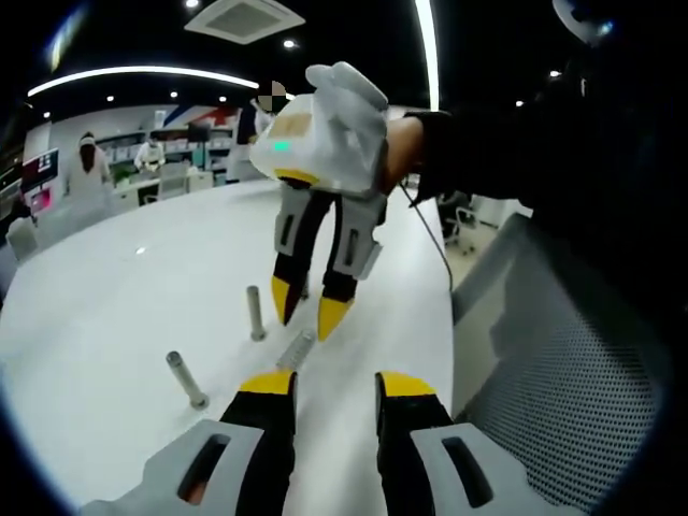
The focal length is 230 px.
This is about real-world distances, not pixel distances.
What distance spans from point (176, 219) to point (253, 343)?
600 millimetres

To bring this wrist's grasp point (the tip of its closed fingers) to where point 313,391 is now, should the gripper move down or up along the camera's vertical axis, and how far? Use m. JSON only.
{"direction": "down", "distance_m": 0.045}

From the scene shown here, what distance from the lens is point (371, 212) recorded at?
0.154 metres

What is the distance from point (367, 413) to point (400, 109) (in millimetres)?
4751

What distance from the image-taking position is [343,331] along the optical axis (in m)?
0.241

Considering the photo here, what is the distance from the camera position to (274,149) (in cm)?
10.0

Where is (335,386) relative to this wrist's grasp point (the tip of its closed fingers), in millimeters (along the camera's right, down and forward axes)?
(-9, 43, 60)

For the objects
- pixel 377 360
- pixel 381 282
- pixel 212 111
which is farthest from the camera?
pixel 212 111

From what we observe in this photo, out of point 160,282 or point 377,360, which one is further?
point 160,282

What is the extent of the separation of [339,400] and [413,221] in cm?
68.2

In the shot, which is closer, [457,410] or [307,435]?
[307,435]

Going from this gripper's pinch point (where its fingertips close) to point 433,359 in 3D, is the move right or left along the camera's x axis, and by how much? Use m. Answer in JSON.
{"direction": "right", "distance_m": 0.092}

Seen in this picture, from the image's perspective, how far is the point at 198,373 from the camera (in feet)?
0.521

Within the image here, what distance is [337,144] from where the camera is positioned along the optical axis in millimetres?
102

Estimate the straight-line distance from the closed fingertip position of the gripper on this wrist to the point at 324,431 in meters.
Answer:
0.068

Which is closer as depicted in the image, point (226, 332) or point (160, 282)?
point (226, 332)

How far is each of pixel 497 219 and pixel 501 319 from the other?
4053mm

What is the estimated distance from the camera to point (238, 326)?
8.85 inches

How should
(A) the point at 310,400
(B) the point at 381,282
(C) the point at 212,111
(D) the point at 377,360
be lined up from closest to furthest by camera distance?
(A) the point at 310,400, (D) the point at 377,360, (B) the point at 381,282, (C) the point at 212,111

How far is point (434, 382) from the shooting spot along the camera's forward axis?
0.185m

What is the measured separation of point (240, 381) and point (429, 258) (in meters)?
0.418

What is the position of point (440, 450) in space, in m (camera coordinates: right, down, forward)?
(0.028, 0.053, 0.046)

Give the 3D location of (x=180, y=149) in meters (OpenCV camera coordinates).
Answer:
(-2.979, -2.141, 2.973)

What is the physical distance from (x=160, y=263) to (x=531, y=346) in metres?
0.536

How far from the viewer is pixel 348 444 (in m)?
0.128

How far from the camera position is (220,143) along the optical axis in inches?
142.76

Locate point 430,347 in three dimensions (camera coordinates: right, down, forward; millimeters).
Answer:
(97, 89, 228)
